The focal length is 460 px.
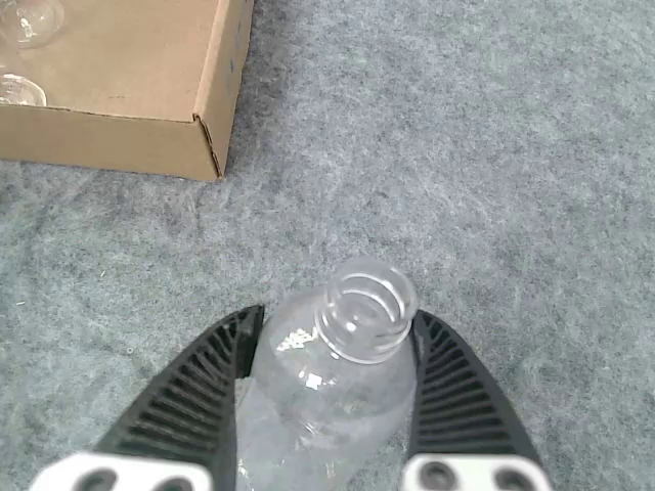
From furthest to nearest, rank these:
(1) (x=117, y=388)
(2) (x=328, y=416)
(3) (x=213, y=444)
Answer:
(1) (x=117, y=388) → (2) (x=328, y=416) → (3) (x=213, y=444)

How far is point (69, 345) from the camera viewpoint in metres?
0.191

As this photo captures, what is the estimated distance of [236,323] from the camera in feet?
0.405

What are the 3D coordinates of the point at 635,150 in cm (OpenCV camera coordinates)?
(16.1, -4.8, 24.0)

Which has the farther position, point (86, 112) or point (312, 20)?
point (312, 20)

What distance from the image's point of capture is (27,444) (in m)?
0.178

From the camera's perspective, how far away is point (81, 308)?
196 mm

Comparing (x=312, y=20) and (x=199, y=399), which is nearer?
(x=199, y=399)

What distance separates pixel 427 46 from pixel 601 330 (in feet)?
0.546

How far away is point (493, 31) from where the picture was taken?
0.844 ft

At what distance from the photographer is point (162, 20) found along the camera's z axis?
9.59 inches

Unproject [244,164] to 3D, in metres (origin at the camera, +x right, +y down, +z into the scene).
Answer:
(-0.038, -0.038, 0.221)

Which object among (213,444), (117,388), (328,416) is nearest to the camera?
(213,444)

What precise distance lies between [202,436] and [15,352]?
0.146 metres

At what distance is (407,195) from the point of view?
8.75 inches

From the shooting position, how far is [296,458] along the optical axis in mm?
148

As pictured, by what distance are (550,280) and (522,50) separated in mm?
129

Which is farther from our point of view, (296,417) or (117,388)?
(117,388)

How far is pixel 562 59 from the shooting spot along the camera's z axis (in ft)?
0.835

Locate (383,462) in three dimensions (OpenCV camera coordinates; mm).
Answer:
(24, 86, 183)

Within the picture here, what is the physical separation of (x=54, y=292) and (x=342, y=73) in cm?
17.1

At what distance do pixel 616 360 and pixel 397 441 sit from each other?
0.349 feet

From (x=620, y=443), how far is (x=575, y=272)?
0.245 ft
